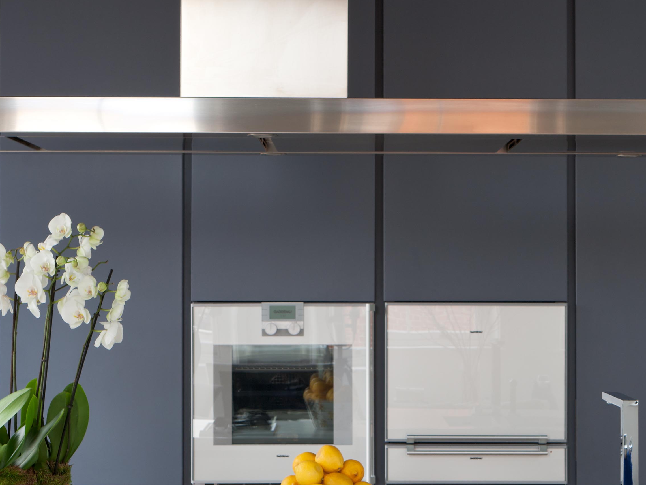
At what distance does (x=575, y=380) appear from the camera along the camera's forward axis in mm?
3547

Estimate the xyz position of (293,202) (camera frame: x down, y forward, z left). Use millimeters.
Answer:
(-132, 3588, 102)

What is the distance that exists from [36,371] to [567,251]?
6.01 feet

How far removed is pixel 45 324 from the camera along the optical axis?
2721 mm

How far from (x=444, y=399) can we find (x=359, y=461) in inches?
23.1

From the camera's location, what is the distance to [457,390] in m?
3.56

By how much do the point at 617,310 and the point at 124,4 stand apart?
6.43ft

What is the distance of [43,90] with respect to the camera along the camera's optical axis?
3.59 metres

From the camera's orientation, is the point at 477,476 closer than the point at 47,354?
No

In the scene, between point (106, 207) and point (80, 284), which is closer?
point (80, 284)

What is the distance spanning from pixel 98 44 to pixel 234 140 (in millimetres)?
1067

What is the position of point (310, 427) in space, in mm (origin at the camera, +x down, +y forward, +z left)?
(627, 3555, 42)

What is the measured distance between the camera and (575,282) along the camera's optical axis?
3564 mm

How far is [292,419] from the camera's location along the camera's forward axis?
355 centimetres

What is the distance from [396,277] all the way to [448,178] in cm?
38

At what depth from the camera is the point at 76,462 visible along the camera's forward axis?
3531 millimetres

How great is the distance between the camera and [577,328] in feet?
11.7

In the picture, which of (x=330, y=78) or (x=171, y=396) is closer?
(x=330, y=78)

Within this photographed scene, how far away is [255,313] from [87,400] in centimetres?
87

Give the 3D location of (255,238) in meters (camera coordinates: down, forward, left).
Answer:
(-0.01, 3.58, 0.23)

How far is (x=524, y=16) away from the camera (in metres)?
3.61
